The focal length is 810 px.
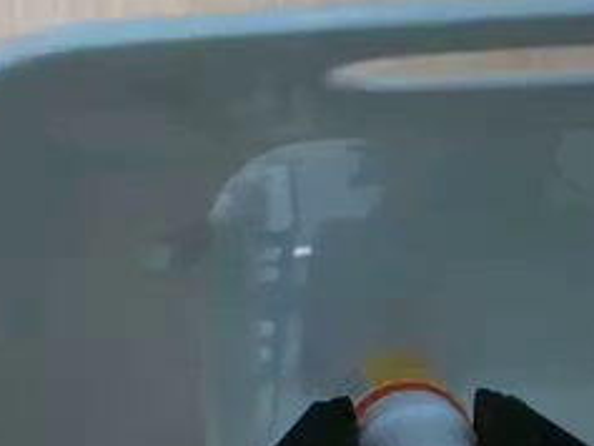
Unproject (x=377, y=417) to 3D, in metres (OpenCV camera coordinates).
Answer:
(0.010, 0.023, 0.096)

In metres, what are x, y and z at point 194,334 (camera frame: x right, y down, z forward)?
(-0.016, 0.018, 0.130)

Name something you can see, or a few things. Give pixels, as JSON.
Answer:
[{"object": "grey tray", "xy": [26, 319]}]

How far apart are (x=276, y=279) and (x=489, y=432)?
1.90 inches

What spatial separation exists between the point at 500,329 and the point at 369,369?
23mm

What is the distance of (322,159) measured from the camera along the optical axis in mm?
127

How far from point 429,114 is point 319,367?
0.043 meters

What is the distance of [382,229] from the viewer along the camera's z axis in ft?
0.419

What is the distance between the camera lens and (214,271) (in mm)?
130

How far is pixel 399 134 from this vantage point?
125 millimetres

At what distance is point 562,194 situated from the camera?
0.128 m

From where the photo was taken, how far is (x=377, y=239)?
0.420ft

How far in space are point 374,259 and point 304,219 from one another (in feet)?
0.042

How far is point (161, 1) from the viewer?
0.141 meters

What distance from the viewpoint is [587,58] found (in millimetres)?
126
